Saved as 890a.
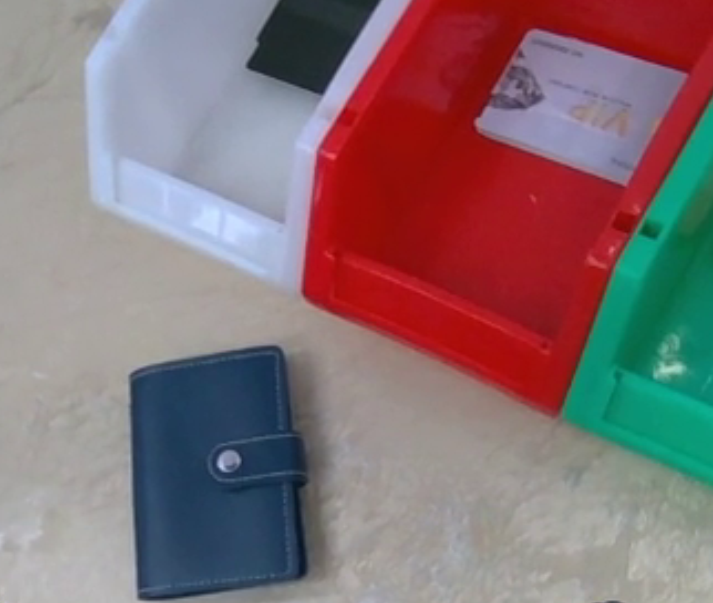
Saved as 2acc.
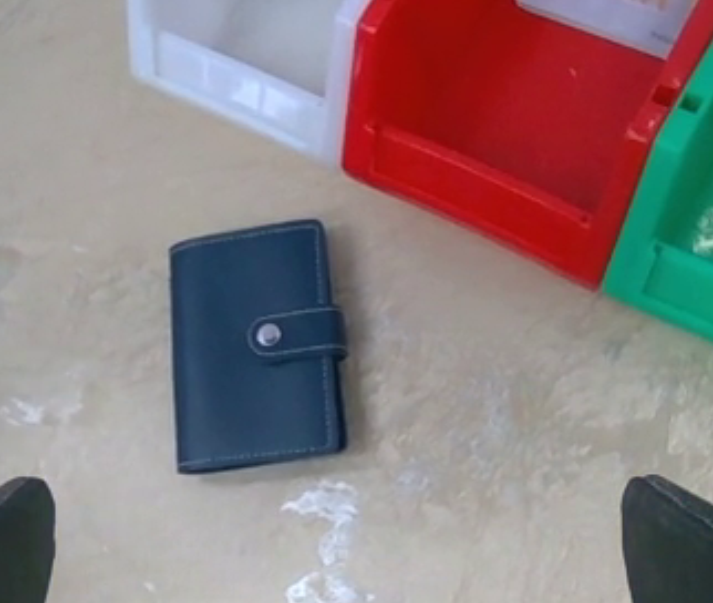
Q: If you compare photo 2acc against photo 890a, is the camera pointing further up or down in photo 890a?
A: up
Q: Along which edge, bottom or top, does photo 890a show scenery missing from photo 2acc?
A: top
